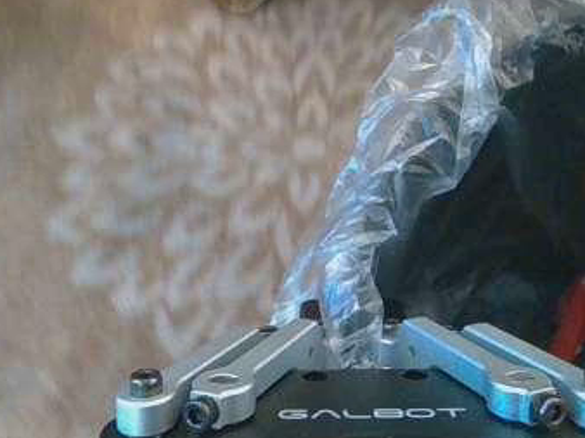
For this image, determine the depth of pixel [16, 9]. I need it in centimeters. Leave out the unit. 72.4
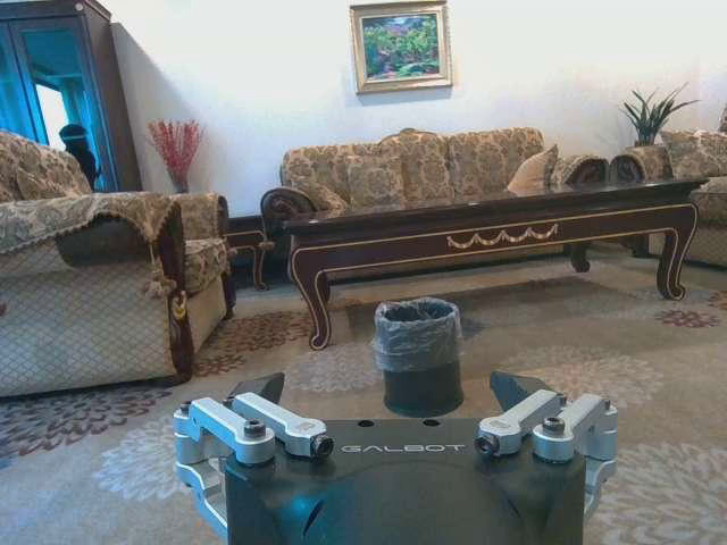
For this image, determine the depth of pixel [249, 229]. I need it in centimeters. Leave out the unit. 291.9
